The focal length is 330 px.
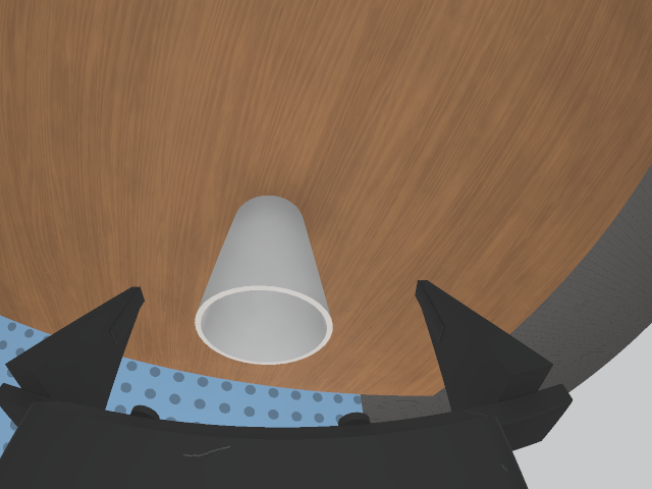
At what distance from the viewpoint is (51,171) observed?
0.176 m

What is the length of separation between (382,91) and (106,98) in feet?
0.553

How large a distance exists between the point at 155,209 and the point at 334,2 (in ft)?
0.588

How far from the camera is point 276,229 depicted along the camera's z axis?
18.0cm

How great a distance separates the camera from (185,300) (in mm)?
276

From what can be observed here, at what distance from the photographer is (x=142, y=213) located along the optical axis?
0.212 metres

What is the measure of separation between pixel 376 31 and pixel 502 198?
162 mm

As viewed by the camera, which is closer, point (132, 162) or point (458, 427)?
point (458, 427)

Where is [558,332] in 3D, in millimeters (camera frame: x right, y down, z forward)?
(1695, 626, 1895)

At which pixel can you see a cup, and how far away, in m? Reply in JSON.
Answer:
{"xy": [265, 264], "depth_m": 0.152}

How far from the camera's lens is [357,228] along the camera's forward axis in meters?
0.242

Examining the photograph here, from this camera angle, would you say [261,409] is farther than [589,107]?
Yes

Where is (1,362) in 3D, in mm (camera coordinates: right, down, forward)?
(-653, 244, 394)

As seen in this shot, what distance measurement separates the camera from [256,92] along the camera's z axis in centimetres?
16.9

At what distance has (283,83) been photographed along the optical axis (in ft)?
0.550

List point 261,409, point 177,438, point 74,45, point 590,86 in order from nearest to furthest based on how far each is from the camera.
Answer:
point 177,438 < point 74,45 < point 590,86 < point 261,409

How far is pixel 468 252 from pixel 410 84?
6.25 inches

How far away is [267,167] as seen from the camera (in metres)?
0.202
